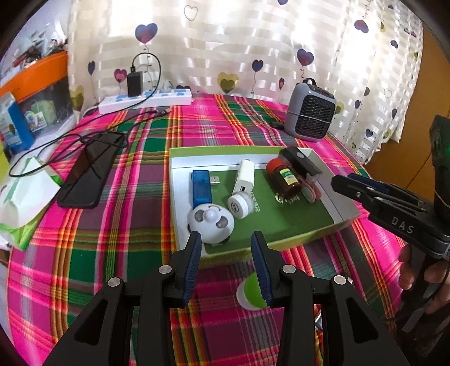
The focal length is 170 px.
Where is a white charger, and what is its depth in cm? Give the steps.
Location: (244, 183)
Edge pixels: (237, 175), (254, 180)
Size in pixels = sqrt((254 - 237)^2 + (180 - 175)^2) = 18 px
Actual size: about 2.0 cm
Distance from the camera = focal length * actual size / size in pixels = 170 * 2.0 / 18 = 18.9 cm
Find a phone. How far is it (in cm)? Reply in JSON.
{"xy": [81, 189], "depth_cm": 17.4}
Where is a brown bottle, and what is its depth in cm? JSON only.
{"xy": [283, 179], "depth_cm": 21.5}
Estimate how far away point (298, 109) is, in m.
0.308
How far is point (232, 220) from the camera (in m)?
0.170
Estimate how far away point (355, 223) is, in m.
0.220
